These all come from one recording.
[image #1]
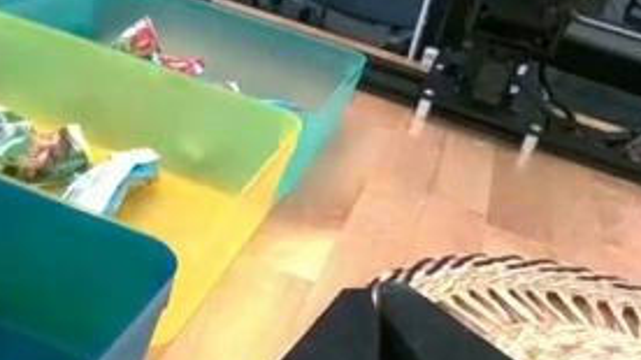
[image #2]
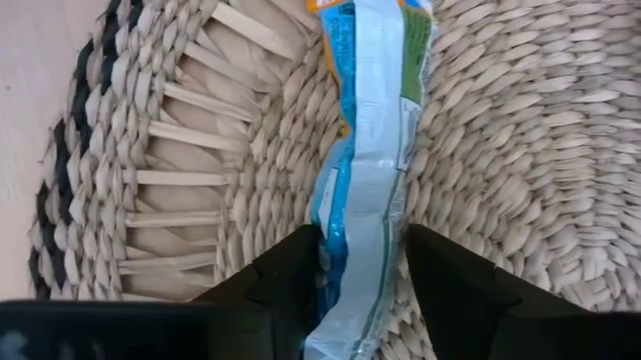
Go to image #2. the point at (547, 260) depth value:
0.104 meters
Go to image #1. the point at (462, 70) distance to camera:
0.751 meters
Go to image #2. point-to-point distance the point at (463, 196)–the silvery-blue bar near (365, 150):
0.042 meters
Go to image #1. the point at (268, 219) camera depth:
0.482 meters
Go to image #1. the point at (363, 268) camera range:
0.459 meters
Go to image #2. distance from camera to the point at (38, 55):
0.106 meters
